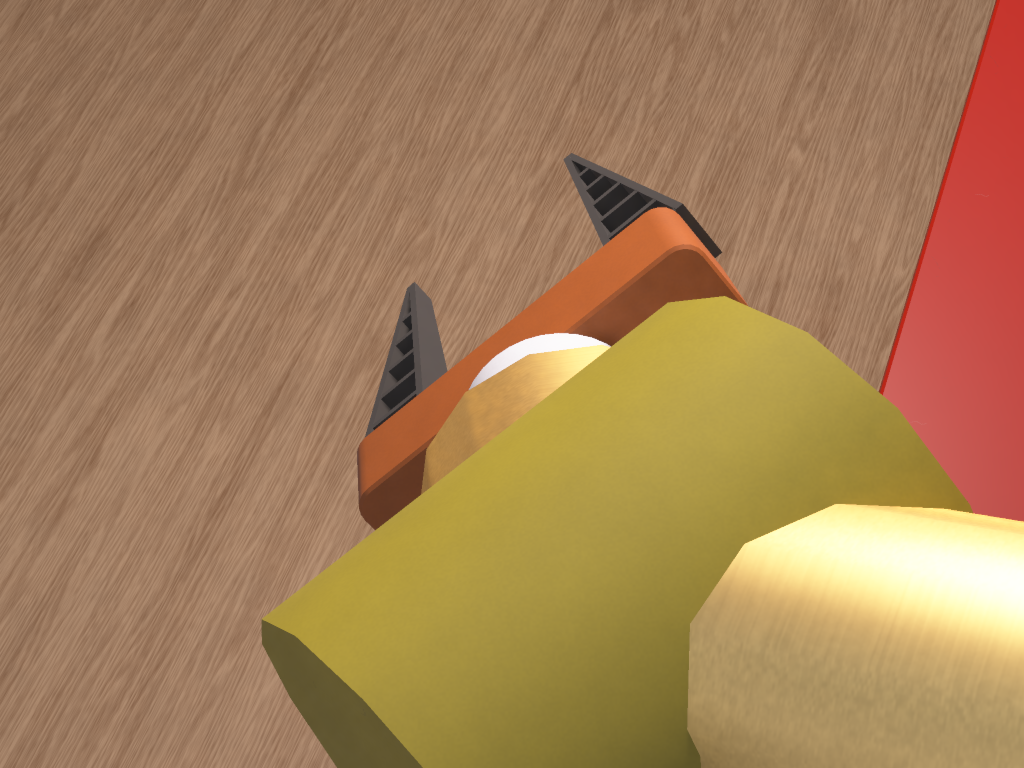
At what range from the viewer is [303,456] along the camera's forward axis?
6.273 ft

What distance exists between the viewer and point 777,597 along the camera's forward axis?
0.879ft

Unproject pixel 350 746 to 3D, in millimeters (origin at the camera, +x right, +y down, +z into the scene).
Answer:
(-33, 74, 310)

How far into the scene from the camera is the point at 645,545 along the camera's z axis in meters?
0.277

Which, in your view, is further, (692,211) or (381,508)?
(692,211)

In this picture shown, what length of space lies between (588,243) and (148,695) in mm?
828

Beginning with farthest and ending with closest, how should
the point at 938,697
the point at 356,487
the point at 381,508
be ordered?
the point at 356,487
the point at 381,508
the point at 938,697

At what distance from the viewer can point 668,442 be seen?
0.948 feet

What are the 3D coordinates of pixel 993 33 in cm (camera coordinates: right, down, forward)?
(34.9, -25.4, 110.5)

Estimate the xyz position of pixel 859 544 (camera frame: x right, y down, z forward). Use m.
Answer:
(0.062, 0.029, 0.271)

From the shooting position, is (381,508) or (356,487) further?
(356,487)

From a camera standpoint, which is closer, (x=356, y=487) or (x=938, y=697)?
(x=938, y=697)

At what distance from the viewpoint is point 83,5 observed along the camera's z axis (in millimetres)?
2328

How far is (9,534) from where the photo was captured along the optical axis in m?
1.858

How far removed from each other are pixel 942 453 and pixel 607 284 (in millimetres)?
561

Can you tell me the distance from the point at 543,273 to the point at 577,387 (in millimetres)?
1744

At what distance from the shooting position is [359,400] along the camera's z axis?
1954 mm

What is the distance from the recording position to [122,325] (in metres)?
2.018

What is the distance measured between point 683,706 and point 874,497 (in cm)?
5.5

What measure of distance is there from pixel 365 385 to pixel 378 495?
5.074 ft

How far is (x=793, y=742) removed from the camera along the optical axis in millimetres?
257

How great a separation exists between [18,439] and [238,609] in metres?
0.380

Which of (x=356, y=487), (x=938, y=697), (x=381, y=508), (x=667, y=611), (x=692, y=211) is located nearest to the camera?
(x=938, y=697)
